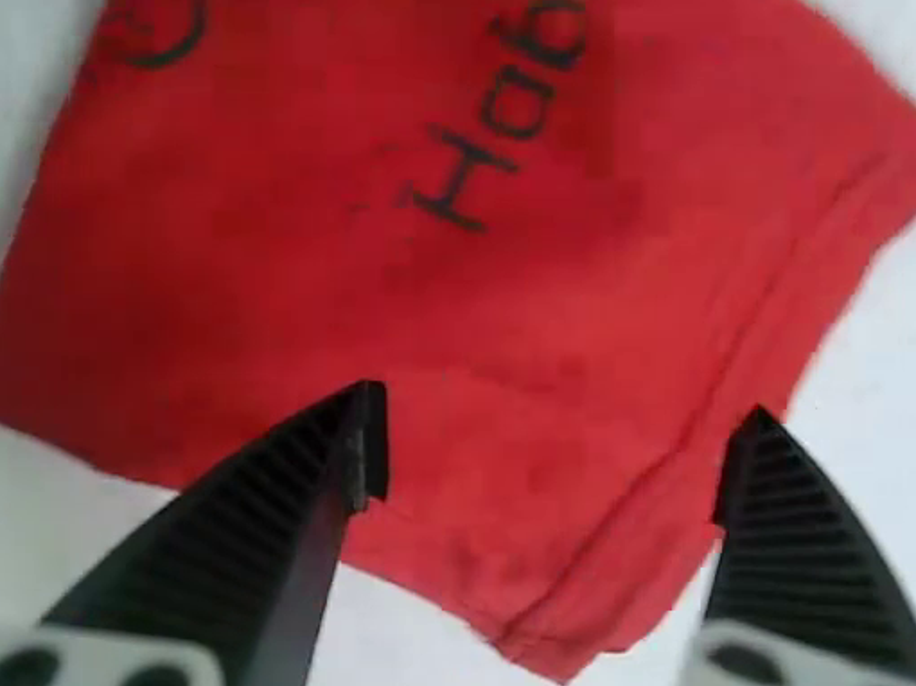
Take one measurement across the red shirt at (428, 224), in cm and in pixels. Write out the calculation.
True size ≈ 16.2 cm
Opposite edges: (84, 63), (793, 394)
Size in pixels = √((793 - 84)² + (394 - 63)²) = 782 px
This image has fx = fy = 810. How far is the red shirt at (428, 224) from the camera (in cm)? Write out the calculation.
Distance from the camera = focal length · true size / size in pixels = 810 · 16.2 / 782 = 16.8 cm
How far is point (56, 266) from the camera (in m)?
0.167
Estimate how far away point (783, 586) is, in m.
0.089
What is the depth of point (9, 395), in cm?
17.8
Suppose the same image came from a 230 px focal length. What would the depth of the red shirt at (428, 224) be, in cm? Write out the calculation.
Distance from the camera = focal length · true size / size in pixels = 230 · 16.2 / 782 = 4.8 cm
